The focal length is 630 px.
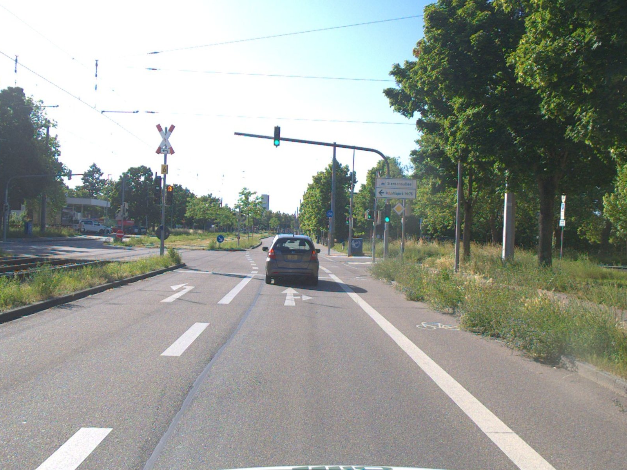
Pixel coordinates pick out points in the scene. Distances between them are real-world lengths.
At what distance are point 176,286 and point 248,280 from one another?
370 centimetres

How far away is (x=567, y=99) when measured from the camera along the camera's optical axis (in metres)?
13.0

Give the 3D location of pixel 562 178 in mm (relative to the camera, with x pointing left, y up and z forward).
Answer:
(-9015, 1948, 22939)

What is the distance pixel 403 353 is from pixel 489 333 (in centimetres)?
229

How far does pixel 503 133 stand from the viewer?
20364 millimetres

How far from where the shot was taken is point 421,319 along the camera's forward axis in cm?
1207

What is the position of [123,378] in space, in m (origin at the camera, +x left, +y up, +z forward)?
(2.00, -1.44, 6.67)

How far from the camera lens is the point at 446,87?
2029 centimetres

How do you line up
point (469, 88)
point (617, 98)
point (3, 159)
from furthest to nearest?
point (3, 159)
point (469, 88)
point (617, 98)

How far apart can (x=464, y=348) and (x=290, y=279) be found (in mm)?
10696

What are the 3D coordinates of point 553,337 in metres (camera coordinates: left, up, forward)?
(-3.02, -1.23, 7.99)

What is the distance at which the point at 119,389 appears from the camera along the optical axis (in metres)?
6.20

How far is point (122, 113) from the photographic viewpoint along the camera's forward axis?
79.7 feet

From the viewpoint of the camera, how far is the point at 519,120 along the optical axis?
18499mm

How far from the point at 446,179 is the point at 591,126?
16.7 m

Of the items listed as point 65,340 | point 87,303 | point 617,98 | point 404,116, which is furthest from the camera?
point 404,116

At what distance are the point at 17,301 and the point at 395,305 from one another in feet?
25.9

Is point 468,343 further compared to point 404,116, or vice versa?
point 404,116

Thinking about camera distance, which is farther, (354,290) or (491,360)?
(354,290)

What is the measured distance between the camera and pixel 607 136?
42.2 ft

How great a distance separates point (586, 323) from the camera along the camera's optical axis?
7.83 meters

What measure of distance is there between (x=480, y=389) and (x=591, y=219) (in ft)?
208
